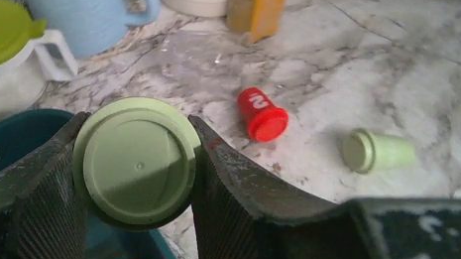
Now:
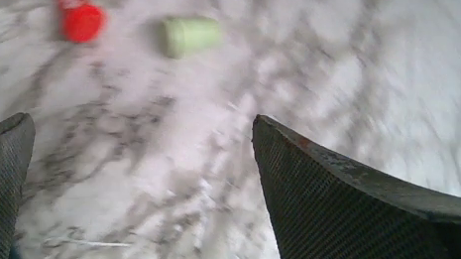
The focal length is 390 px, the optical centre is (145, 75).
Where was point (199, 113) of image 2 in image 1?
hidden
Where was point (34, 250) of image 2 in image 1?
out of view
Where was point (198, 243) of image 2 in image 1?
out of view
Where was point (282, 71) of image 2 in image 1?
out of view
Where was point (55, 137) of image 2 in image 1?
hidden
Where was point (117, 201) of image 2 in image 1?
out of view
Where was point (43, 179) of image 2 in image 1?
out of view
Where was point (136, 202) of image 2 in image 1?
out of view
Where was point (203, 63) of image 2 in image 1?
[391, 183]
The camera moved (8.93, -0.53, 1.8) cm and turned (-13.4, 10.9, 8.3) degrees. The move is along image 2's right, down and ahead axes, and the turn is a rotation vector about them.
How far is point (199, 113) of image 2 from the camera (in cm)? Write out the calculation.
In image 1: hidden, so can't triangulate
Estimated depth ≈ 30.9 cm
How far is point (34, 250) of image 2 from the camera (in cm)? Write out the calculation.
In image 1: out of view, so can't triangulate
Estimated depth ≈ 26.0 cm
